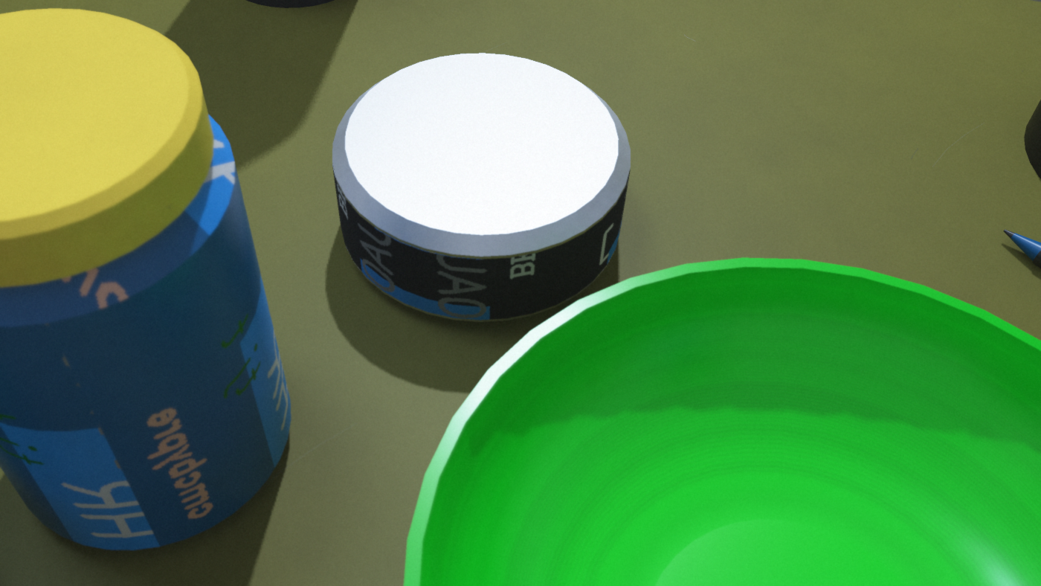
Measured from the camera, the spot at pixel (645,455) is 251 millimetres away.
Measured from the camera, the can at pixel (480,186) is 274 millimetres away.
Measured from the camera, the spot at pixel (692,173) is 332 millimetres away.
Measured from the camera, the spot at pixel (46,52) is 187 millimetres away.
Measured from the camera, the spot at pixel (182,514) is 228 millimetres away.
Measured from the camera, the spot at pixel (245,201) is 316 millimetres away.
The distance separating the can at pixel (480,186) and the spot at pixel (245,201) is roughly 86 millimetres.
